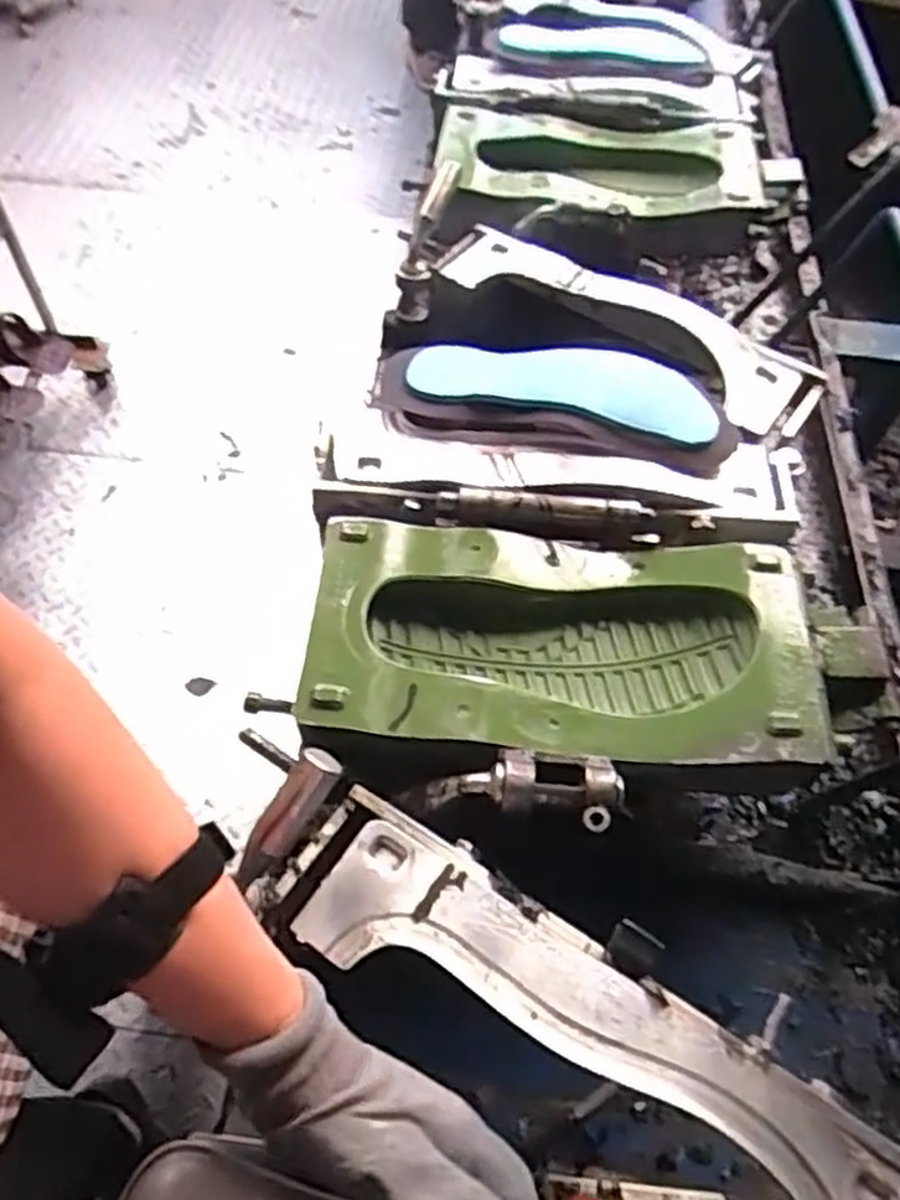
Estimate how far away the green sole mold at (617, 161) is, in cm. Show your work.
Edge pixels: (435, 153), (803, 179)
True size ≈ 39.6 cm
Apparent size = √((803 − 435)² + (179 − 153)²) = 369 px
Focal length ≈ 830 px
Depth = focal length × true size / apparent size = 830 × 39.6 / 369 = 89.1 cm
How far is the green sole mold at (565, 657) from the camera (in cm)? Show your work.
Edge pixels: (309, 632), (821, 665)
True size ≈ 35.5 cm
Apparent size = √((821 − 309)² + (665 − 632)²) = 513 px
Depth = focal length × true size / apparent size = 830 × 35.5 / 513 = 57.4 cm
